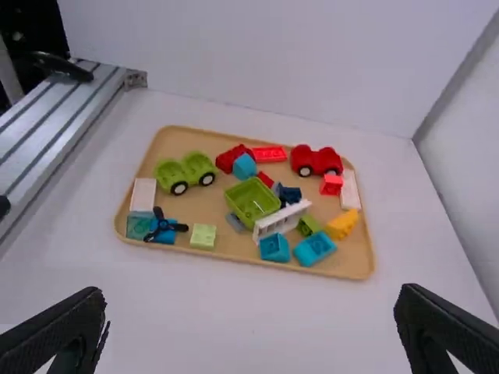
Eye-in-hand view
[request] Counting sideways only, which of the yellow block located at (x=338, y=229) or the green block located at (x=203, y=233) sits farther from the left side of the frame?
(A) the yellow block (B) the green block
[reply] (A)
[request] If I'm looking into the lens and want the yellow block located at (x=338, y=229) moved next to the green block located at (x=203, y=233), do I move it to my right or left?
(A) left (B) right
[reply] (B)
